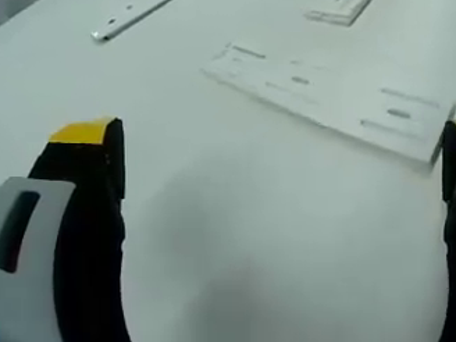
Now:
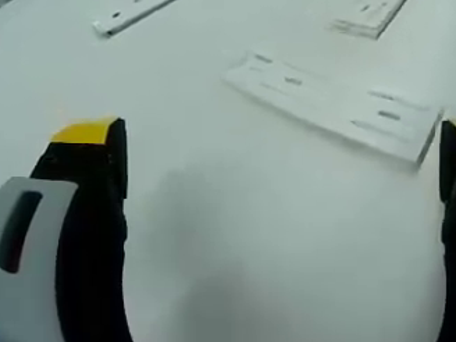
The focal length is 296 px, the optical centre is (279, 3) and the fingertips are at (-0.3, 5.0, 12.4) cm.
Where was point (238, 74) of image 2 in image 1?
[222, 67]
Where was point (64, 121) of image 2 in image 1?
[62, 123]
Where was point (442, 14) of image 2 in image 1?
out of view
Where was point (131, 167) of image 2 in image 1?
[129, 167]
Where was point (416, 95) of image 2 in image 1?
[394, 82]
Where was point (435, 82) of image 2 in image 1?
[413, 68]
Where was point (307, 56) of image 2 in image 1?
[285, 46]
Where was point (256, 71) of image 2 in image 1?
[240, 63]
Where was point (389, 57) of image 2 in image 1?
[364, 44]
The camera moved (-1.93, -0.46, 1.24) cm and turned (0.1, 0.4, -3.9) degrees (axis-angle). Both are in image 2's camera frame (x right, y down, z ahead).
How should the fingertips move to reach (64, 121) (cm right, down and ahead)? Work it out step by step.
Match in image 1: (62, 123)
Lens distortion: too large to triangulate
Depth ≈ 16.6 cm
Right of the camera ≈ -16.3 cm
Down from the camera ≈ 9.0 cm
Offset = (right, down, depth) - fingertips = (-16.3, 9.0, 16.6) - (-0.3, 5.0, 12.4) = (-16.0, 4.0, 4.2) cm
Would the fingertips close on that exact spot? no
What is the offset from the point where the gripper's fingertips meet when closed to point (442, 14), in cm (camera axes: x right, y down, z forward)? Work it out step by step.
Match in image 1: out of view, so can't triangulate
Depth ≈ 21.2 cm
Right of the camera ≈ 13.2 cm
Down from the camera ≈ 0.9 cm
Offset = (right, down, depth) - fingertips = (13.2, 0.9, 21.2) - (-0.3, 5.0, 12.4) = (13.5, -4.1, 8.8) cm
Would the fingertips close on that exact spot? no
